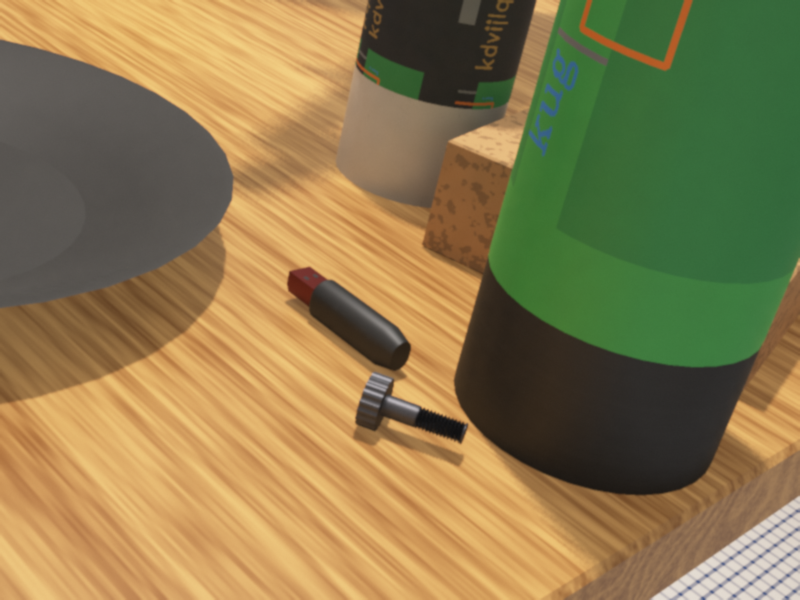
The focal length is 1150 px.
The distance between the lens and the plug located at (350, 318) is 32.4 cm.
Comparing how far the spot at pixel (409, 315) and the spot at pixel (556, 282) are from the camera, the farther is the spot at pixel (409, 315).
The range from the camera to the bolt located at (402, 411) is 29.1 cm.
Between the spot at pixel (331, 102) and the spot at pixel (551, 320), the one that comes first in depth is the spot at pixel (551, 320).
